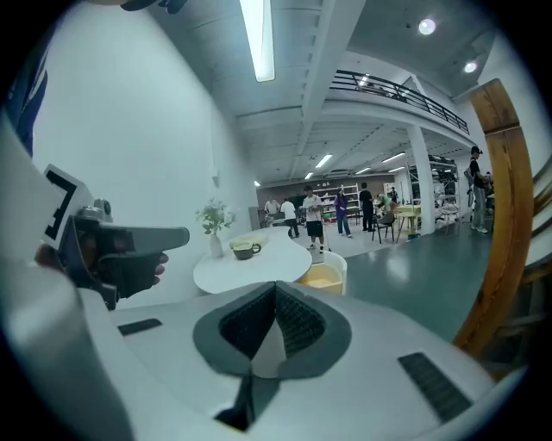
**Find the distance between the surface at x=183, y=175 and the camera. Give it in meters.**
It's about 0.61 m away.

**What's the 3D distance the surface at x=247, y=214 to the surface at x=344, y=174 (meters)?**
I get 4.63 m.

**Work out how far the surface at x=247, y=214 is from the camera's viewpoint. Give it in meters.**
Looks like 1.96 m.

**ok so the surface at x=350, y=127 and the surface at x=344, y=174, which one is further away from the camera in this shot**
That would be the surface at x=344, y=174.

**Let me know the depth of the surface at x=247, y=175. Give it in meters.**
I'd estimate 2.29 m.

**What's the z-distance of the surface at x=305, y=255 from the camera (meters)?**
I'd estimate 0.56 m.

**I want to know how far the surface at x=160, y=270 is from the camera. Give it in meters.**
The camera is 0.13 m from the surface at x=160, y=270.

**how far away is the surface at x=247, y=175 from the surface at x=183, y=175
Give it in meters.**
Just about 1.77 m.

